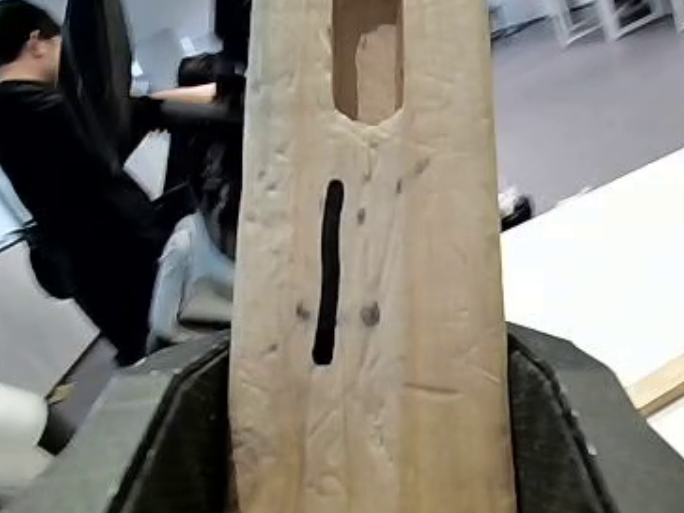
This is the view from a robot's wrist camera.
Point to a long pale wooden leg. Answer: 371,395
